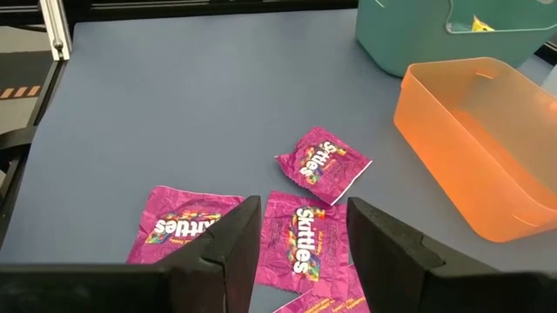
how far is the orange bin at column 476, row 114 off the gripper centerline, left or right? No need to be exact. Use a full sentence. The off-center distance of the orange bin from the gripper centerline is 9 inches to the right.
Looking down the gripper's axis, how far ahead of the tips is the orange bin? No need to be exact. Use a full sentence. Counting only the direction the gripper points, the orange bin is ahead of the jaw tips by 10 inches.
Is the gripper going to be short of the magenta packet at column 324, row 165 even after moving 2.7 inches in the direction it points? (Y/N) Y
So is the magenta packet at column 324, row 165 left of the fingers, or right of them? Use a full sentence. Relative to the gripper, the magenta packet at column 324, row 165 is on the right.
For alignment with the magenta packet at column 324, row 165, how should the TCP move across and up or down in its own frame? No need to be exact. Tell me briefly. Go 1 inch to the right and 2 inches down.
